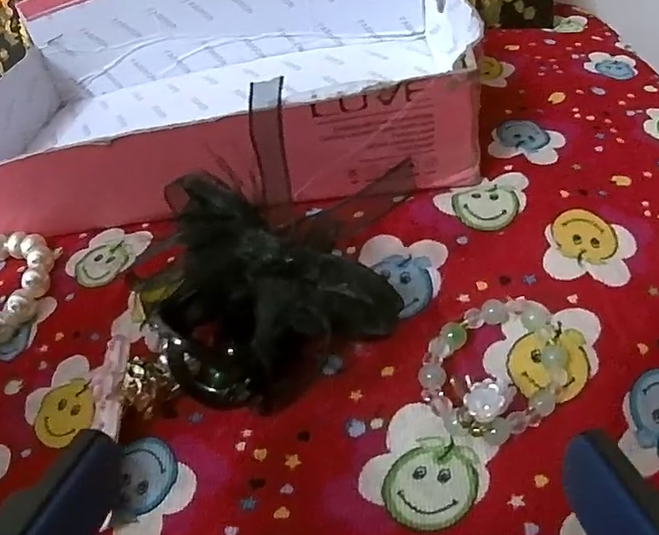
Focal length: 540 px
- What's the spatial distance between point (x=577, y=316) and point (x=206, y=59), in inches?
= 11.5
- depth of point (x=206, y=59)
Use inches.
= 13.5
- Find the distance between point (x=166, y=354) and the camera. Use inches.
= 6.6
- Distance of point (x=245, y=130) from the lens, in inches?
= 7.6
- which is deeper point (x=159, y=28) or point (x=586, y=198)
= point (x=159, y=28)
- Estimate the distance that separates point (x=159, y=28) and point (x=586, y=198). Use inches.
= 11.2
